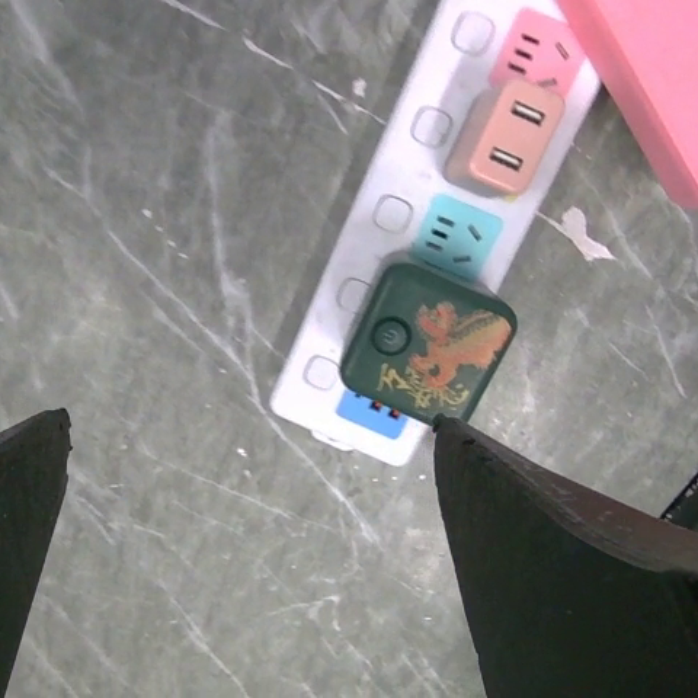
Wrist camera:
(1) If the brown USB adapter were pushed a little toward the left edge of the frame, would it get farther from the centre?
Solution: no
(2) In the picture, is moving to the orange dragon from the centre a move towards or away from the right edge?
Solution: towards
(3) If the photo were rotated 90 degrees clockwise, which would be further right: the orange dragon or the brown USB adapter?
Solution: the brown USB adapter
